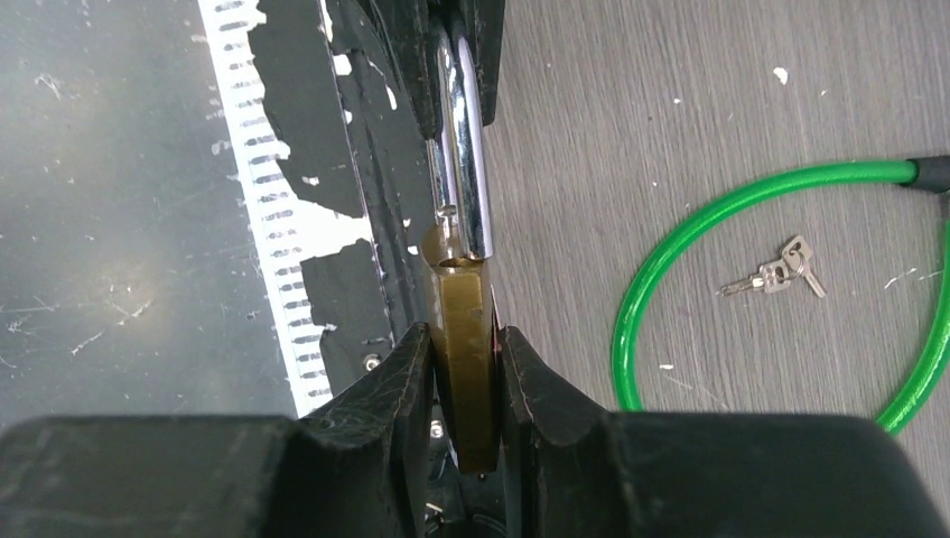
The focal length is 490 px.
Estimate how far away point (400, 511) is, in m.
0.065
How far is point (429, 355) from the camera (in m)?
0.116
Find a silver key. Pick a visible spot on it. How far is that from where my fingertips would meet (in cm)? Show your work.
Where the fingertips would meet: pixel (467, 325), depth ≈ 14.9 cm
Silver key: pixel (797, 252), depth ≈ 28.2 cm
Ahead = object depth − fingertip depth = 28.2 − 14.9 = 13.3 cm
Right of the fingertips ≈ 19.0 cm
Down from the fingertips ≈ -2.7 cm
Total distance = √(ahead² + right² + down²) = √(13.3² + 19.0² + (-2.7)²) = 23.3 cm
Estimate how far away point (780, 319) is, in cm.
29.3
